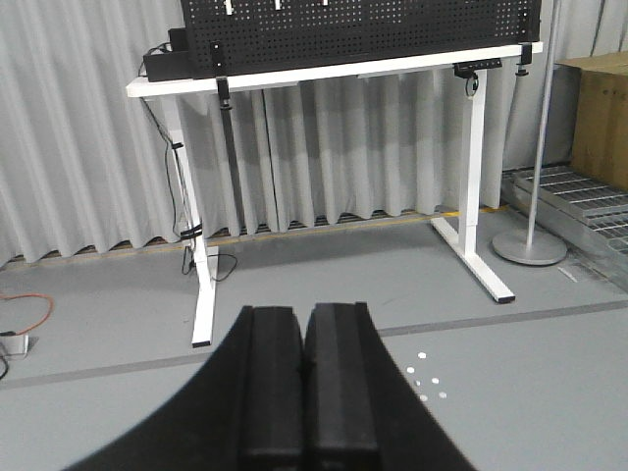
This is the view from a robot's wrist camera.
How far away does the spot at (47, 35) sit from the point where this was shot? 1.860 m
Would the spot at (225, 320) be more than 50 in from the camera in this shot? Yep
